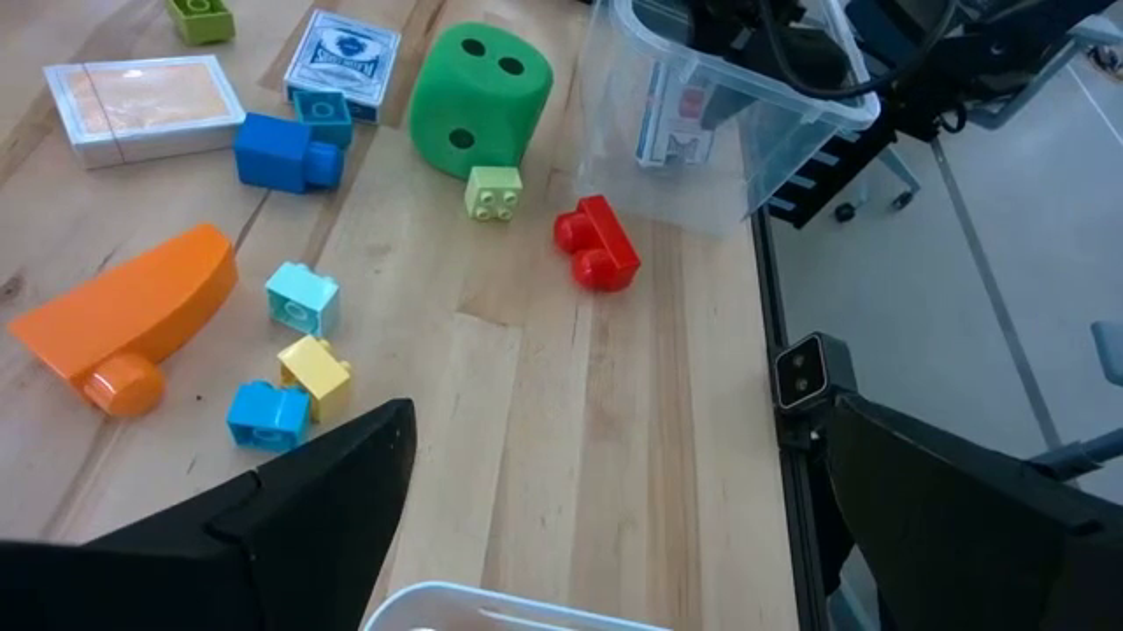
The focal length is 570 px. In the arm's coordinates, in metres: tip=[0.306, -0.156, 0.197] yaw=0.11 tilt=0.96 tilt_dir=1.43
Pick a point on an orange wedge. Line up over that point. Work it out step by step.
Orange wedge: pixel (121, 319)
Spot straight below the gripper: (441, 578)
Error right in the image ~ -0.163 m
Error up in the image ~ 0.098 m
Image right, in the arm's axes = (cos(yaw), sin(yaw)) = (cos(0.11), sin(0.11)) = (0.994, 0.110)
Image up, in the arm's axes = (-sin(yaw), cos(yaw)) = (-0.110, 0.994)
Move = error right * image right + error up * image up = -0.163 * (0.994, 0.110) + 0.098 * (-0.110, 0.994) = (-0.173, 0.079) m
New position = tip + move = (0.306, -0.156) + (-0.173, 0.079) = (0.133, -0.077) m
Distance to move = sqrt((-0.173)**2 + 0.079**2) = 0.190 m
Lined up to begin with (within 0.02 m)? 0.190 >= 0.02, so no
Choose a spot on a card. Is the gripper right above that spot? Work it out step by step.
Card: pixel (143, 102)
Spot straight below the gripper: (441, 578)
Error right in the image ~ -0.213 m
Error up in the image ~ 0.251 m
Image right, in the arm's axes = (cos(yaw), sin(yaw)) = (cos(0.11), sin(0.11)) = (0.994, 0.110)
Image up, in the arm's axes = (-sin(yaw), cos(yaw)) = (-0.110, 0.994)
Move = error right * image right + error up * image up = -0.213 * (0.994, 0.110) + 0.251 * (-0.110, 0.994) = (-0.239, 0.226) m
New position = tip + move = (0.306, -0.156) + (-0.239, 0.226) = (0.067, 0.070) m
Distance to move = sqrt((-0.239)**2 + 0.226**2) = 0.329 m
Lined up (within 0.02 m)? 0.329 >= 0.02, so no
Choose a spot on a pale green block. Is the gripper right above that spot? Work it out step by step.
Pale green block: pixel (493, 190)
Spot straight below the gripper: (441, 578)
Error right in the image ~ 0.003 m
Error up in the image ~ 0.237 m
Image right, in the arm's axes = (cos(yaw), sin(yaw)) = (cos(0.11), sin(0.11)) = (0.994, 0.110)
Image up, in the arm's axes = (-sin(yaw), cos(yaw)) = (-0.110, 0.994)
Move = error right * image right + error up * image up = 0.003 * (0.994, 0.110) + 0.237 * (-0.110, 0.994) = (-0.023, 0.236) m
New position = tip + move = (0.306, -0.156) + (-0.023, 0.236) = (0.283, 0.080) m
Distance to move = sqrt((-0.023)**2 + 0.236**2) = 0.237 m
Lined up (within 0.02 m)? 0.237 >= 0.02, so no
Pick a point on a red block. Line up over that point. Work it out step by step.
Red block: pixel (597, 242)
Spot straight below the gripper: (441, 578)
Error right in the image ~ 0.078 m
Error up in the image ~ 0.215 m
Image right, in the arm's axes = (cos(yaw), sin(yaw)) = (cos(0.11), sin(0.11)) = (0.994, 0.110)
Image up, in the arm's axes = (-sin(yaw), cos(yaw)) = (-0.110, 0.994)
Move = error right * image right + error up * image up = 0.078 * (0.994, 0.110) + 0.215 * (-0.110, 0.994) = (0.054, 0.222) m
New position = tip + move = (0.306, -0.156) + (0.054, 0.222) = (0.360, 0.066) m
Distance to move = sqrt(0.054**2 + 0.222**2) = 0.228 m
Lined up to begin with (within 0.02 m)? 0.228 >= 0.02, so no
